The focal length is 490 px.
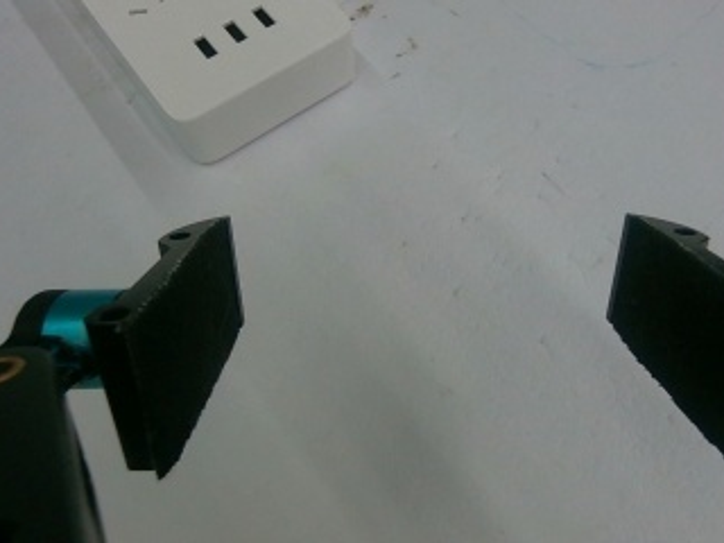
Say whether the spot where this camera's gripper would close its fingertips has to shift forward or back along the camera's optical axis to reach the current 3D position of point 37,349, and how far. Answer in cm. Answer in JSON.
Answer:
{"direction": "back", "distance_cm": 4.2}

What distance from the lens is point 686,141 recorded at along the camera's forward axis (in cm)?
21.2

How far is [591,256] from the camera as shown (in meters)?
0.193

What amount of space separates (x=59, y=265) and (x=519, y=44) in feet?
0.745

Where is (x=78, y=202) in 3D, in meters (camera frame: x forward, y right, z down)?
(0.208, -0.117, -0.029)

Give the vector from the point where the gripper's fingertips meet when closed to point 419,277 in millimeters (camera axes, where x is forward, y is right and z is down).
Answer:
(80, 8, -4)

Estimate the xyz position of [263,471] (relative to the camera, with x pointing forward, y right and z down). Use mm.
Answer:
(167, -33, 67)

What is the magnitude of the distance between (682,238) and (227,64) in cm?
17.3

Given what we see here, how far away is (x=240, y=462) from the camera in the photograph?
0.168 metres

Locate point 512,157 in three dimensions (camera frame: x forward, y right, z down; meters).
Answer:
(0.212, 0.066, -0.050)

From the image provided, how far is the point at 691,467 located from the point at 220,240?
0.558 ft

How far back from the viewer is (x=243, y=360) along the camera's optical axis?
0.181 metres

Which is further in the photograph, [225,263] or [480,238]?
[480,238]

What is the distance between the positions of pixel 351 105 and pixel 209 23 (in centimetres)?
6.7

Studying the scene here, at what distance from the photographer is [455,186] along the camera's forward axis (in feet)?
0.679

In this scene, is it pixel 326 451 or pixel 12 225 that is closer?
pixel 326 451

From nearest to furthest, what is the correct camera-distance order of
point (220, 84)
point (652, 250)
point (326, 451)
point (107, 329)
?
point (107, 329) → point (652, 250) → point (326, 451) → point (220, 84)

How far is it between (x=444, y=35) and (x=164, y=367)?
8.66 inches

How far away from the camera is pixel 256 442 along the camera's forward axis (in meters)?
0.170

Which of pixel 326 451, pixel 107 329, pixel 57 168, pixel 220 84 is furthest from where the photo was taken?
pixel 57 168

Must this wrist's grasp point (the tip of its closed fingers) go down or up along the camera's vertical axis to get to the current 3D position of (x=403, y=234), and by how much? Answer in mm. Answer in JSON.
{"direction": "up", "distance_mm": 22}

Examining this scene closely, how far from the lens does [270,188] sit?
209mm

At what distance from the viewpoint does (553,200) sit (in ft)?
0.667

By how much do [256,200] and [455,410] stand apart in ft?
0.379

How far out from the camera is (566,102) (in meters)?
0.222

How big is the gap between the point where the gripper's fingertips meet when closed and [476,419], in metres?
0.079

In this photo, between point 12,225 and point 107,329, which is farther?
point 12,225
